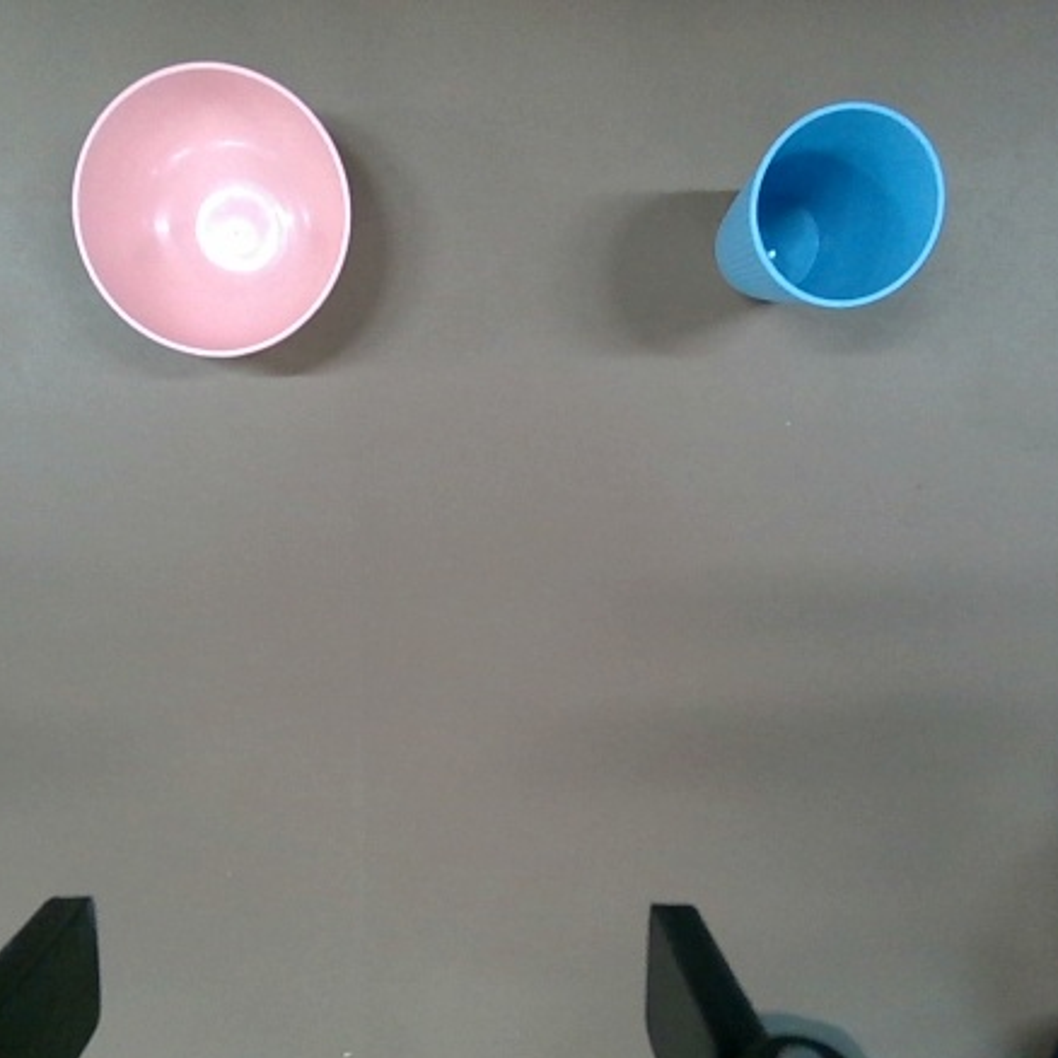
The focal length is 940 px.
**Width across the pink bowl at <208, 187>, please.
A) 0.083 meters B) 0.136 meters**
B

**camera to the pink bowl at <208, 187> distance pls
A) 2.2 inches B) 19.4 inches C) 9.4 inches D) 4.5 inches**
B

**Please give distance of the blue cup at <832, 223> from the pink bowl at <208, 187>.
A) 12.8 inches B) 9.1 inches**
A

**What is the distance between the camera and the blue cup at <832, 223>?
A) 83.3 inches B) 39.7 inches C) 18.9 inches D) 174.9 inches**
C

